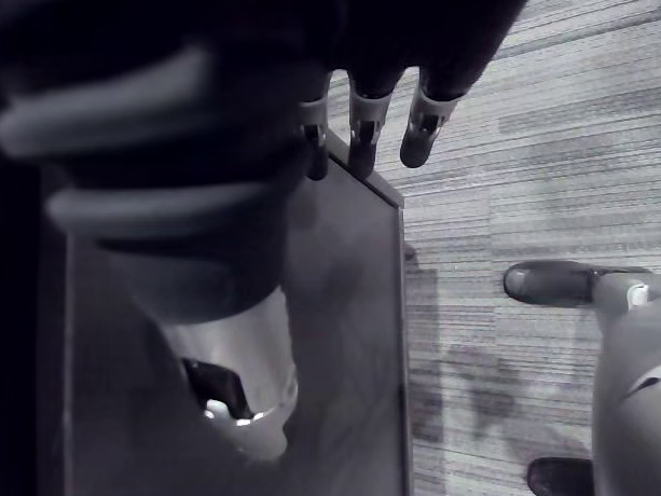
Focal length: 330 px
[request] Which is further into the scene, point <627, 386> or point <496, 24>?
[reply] Point <627, 386>, I'd say.
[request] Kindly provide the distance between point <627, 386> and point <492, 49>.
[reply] My estimate is 19.9 centimeters.
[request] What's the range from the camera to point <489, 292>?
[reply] Looks like 54.4 centimeters.
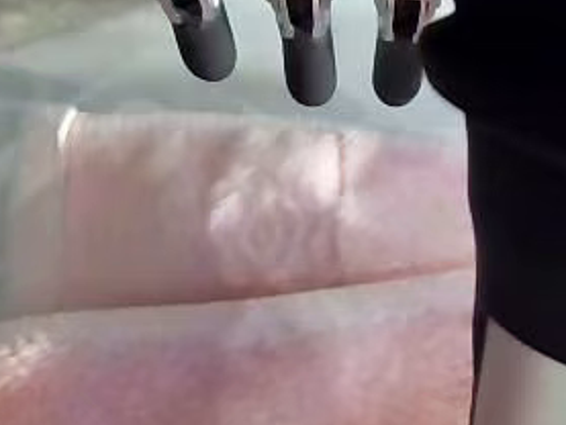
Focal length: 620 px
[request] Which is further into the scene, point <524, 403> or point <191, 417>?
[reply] Point <191, 417>, I'd say.
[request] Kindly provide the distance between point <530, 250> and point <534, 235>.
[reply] My estimate is 0.2 centimeters.
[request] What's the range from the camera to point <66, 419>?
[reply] Looks like 17.3 centimeters.
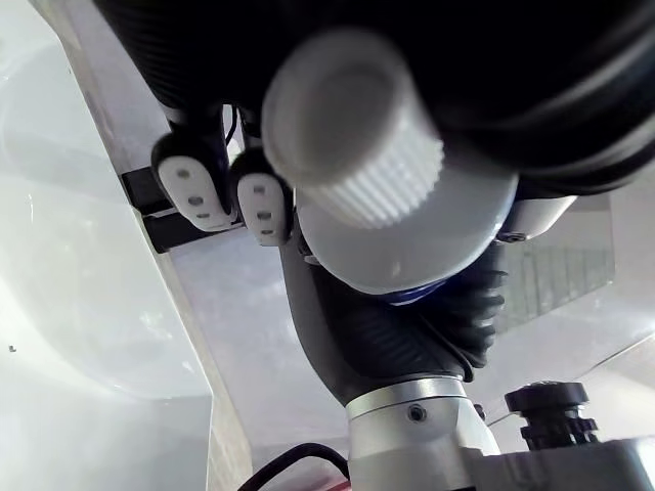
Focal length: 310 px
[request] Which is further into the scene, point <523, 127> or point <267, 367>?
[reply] Point <267, 367>, I'd say.
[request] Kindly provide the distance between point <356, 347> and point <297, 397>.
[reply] My estimate is 43.5 centimeters.
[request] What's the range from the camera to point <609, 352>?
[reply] Looks like 80.4 centimeters.
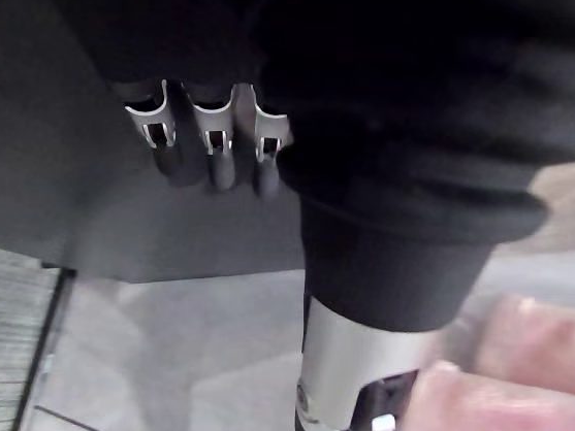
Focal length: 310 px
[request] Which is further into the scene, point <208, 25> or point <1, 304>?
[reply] Point <1, 304>, I'd say.
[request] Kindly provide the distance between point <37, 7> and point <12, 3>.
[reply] My estimate is 0.7 centimeters.
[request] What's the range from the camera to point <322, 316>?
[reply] Looks like 8.0 centimeters.
